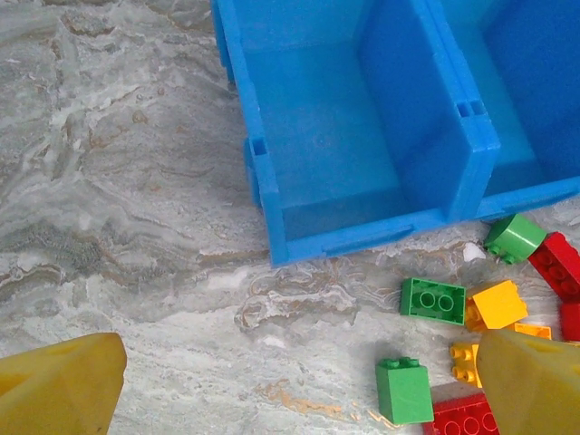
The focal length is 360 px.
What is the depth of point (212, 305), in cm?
30.0
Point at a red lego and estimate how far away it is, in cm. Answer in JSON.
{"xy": [556, 260], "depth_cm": 30.8}
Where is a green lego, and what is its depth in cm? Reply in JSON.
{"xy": [405, 402], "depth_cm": 26.4}
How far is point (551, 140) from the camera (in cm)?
34.2
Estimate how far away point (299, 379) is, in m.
0.29
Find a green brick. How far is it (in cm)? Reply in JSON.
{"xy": [514, 237], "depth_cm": 31.3}
